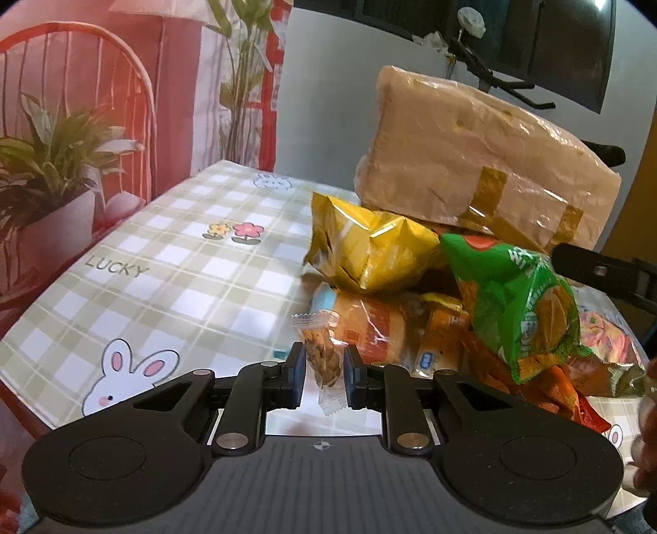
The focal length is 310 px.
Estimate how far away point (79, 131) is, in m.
0.272
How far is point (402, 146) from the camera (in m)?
0.254
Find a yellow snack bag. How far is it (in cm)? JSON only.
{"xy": [366, 251], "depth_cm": 24.8}
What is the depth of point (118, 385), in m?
0.194
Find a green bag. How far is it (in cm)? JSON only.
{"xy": [521, 307], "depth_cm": 16.0}
